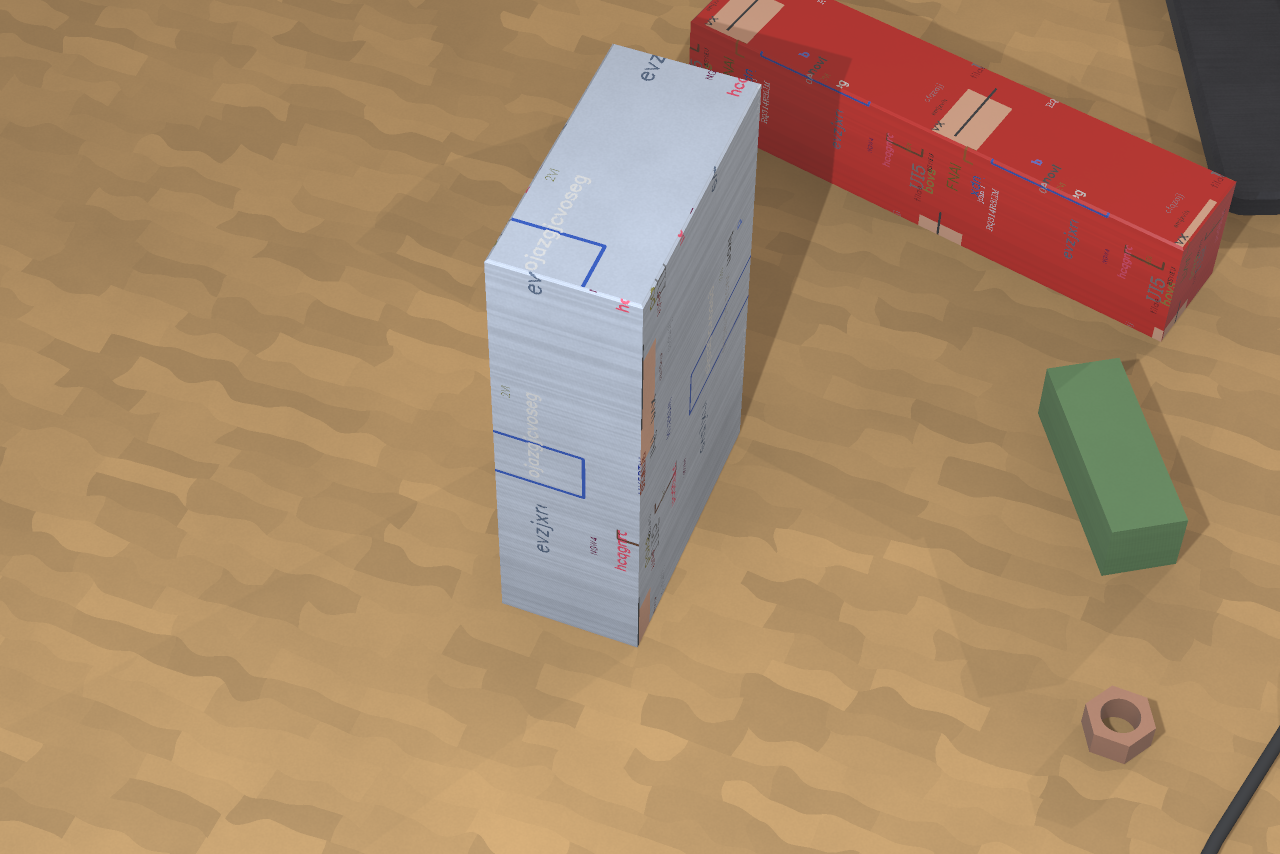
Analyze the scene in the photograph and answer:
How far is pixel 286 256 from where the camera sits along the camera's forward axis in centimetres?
92.2

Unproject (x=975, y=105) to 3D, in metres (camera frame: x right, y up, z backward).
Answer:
(0.117, 0.112, -0.907)

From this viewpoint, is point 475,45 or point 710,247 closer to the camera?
point 710,247

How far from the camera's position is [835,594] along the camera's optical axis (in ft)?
2.73

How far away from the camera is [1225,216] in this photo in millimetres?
896

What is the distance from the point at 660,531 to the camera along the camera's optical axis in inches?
31.40

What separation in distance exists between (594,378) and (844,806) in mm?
158

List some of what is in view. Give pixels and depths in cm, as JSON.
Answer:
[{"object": "nut", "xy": [1124, 710], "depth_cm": 79.8}, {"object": "block", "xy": [1112, 467], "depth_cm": 83.5}]

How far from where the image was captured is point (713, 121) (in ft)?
2.42

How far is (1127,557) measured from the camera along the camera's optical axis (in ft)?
2.73

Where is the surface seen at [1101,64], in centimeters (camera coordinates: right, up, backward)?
(17.6, 13.8, -99.0)

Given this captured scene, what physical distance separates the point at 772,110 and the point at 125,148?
0.24 metres

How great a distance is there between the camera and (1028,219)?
2.947ft

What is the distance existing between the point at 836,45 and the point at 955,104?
50 millimetres

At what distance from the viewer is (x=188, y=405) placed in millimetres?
878

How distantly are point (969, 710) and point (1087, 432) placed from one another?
105 mm

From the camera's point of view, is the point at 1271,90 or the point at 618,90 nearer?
the point at 618,90

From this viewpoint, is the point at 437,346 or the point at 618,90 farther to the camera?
the point at 437,346
